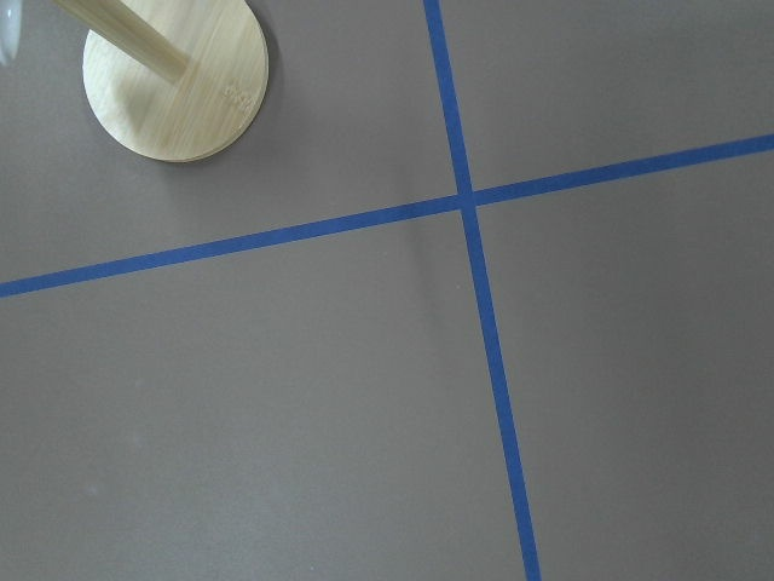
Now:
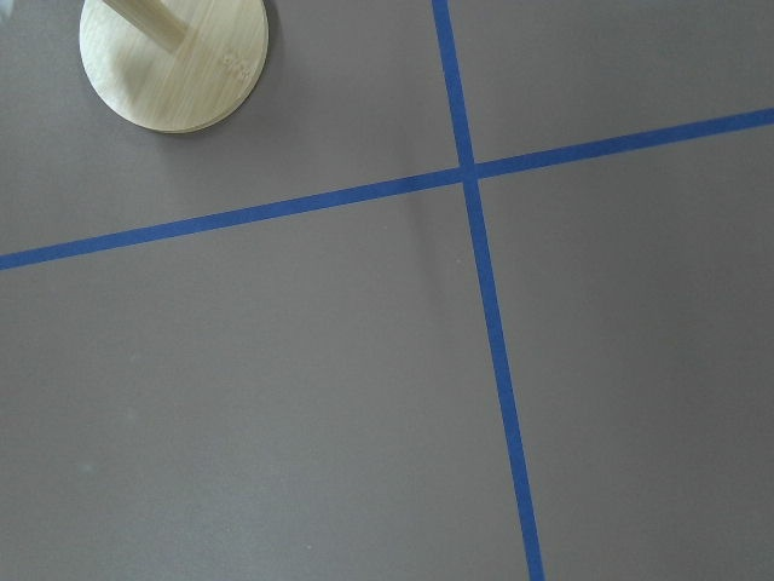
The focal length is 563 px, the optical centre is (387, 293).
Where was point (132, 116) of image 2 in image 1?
[135, 146]
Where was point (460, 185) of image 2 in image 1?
[458, 212]
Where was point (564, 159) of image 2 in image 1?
[560, 186]
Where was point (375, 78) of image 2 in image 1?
[374, 107]
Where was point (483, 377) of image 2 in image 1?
[482, 400]
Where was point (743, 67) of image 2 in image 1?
[736, 95]
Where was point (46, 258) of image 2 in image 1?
[51, 285]
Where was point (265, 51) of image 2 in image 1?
[265, 82]
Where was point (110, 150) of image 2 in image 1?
[114, 179]
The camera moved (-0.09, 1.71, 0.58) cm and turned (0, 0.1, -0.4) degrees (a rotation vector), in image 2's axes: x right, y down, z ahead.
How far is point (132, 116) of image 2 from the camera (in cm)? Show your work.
In image 1: (135, 146)
Lens distortion: small
Corrected for the turn = (135, 146) rotated by (0, -0.1, 0.4) degrees = (135, 144)
Shift in y = 144 − 116 = 28 px
Pixels from centre = 144 − 293 = -149 px
Depth = (focal length × move down − pixels from centre × move ahead) ÷ shift = (563 × 1.71 − (-149) × 0.58) ÷ 28 = (962.73 − (-86.42)) ÷ 28 = 1049.15 ÷ 28 = 37.5 cm
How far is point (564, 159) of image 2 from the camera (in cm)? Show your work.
In image 1: (560, 186)
Lens distortion: small
Corrected for the turn = (560, 186) rotated by (0, -0.1, 0.4) degrees = (560, 187)
Shift in y = 187 − 159 = 28 px
Pixels from centre = 187 − 293 = -106 px
Depth = (focal length × move down − pixels from centre × move ahead) ÷ shift = (563 × 1.71 − (-106) × 0.58) ÷ 28 = (962.73 − (-61.48)) ÷ 28 = 1024.21 ÷ 28 = 36.6 cm
